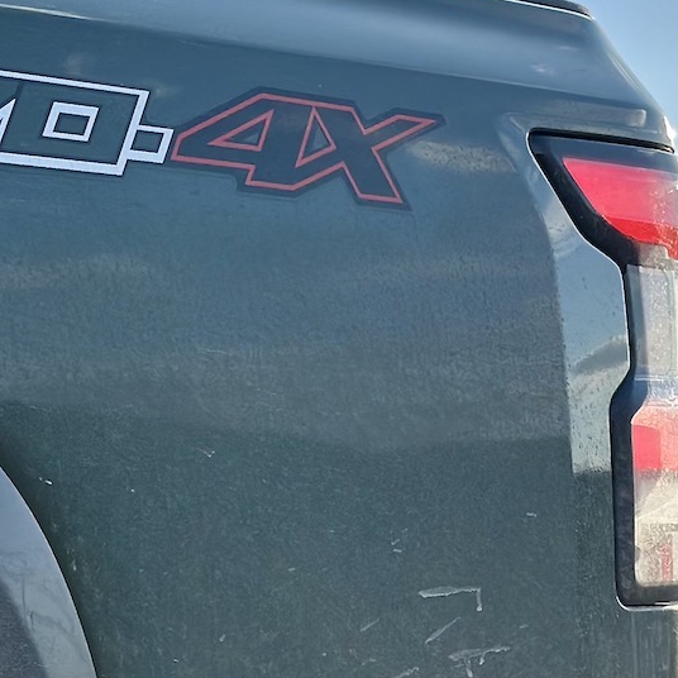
The range from the camera to the pro-4x badge at (51, 120) is 1.51 m.
The camera is separated from the taillight housing by 1.59 m.
In camera coordinates, the surface at (13, 387) has a depth of 1.49 m.
The surface at (650, 641) has a depth from the camera of 1.59 m.
The picture puts the surface at (438, 173) at a depth of 1.56 m.
From the pro-4x badge at (51, 120) to the taillight housing at (660, 351) it is 0.55 m.
The surface at (652, 203) has a depth from the camera of 1.60 m.
